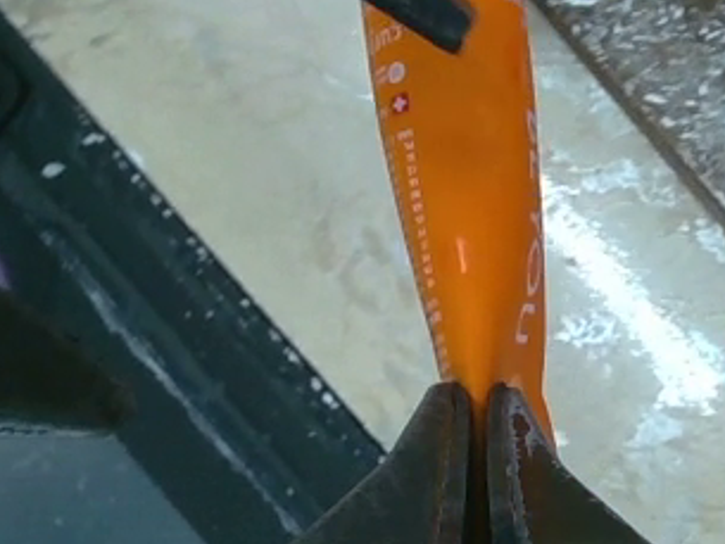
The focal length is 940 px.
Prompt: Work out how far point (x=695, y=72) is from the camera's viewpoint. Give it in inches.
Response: 10.8 inches

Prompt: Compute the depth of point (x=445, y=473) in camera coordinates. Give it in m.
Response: 0.101 meters

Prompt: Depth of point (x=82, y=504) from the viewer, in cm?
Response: 52.3 centimeters

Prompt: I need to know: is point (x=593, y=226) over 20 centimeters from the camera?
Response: Yes

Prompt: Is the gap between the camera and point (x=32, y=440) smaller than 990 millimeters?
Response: Yes

